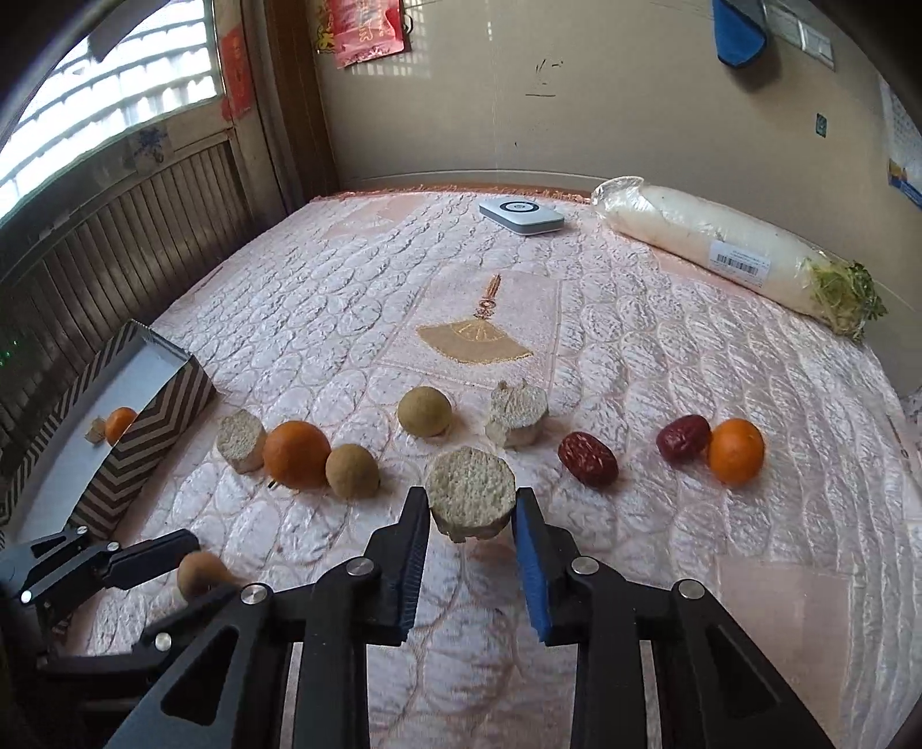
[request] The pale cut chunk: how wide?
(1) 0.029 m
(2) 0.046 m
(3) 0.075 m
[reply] (1)
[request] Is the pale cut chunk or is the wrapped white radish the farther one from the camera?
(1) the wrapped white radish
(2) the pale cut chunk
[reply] (1)
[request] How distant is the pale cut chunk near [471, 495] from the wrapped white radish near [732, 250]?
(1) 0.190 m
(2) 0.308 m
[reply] (2)
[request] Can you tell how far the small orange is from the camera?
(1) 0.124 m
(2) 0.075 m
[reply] (1)
